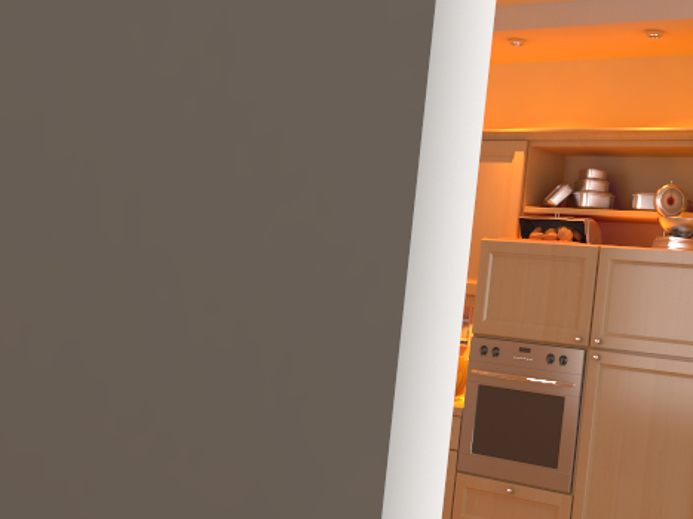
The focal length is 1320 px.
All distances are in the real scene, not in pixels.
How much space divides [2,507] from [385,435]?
681 millimetres

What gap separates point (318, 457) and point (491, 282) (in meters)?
4.30

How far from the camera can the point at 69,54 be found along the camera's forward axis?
176 centimetres

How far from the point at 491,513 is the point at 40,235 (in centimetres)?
405

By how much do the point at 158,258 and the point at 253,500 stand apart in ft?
1.08

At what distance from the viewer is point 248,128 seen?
4.96 feet

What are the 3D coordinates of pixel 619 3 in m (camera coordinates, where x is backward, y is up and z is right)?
(-5.34, 1.03, 1.11)

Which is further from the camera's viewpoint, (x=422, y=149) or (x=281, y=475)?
(x=281, y=475)

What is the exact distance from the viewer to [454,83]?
1.37m

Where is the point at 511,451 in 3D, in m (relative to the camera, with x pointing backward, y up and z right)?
(-5.48, -0.81, 0.69)

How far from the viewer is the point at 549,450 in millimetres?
5359

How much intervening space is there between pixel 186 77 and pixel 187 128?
62 mm

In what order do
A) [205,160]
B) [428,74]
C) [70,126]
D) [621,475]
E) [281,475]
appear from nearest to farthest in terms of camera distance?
[428,74] → [281,475] → [205,160] → [70,126] → [621,475]

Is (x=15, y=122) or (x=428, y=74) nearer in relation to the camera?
(x=428, y=74)

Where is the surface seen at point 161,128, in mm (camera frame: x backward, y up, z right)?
(-1618, 159, -225)

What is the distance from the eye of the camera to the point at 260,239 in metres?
1.48

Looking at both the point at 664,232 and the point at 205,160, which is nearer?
the point at 205,160

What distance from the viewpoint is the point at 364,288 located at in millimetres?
1372

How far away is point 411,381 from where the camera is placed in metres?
1.35

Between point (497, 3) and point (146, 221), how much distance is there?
4.27 metres

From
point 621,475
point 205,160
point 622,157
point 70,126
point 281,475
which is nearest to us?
point 281,475

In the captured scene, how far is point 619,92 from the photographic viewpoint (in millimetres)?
5989

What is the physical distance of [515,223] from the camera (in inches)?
232
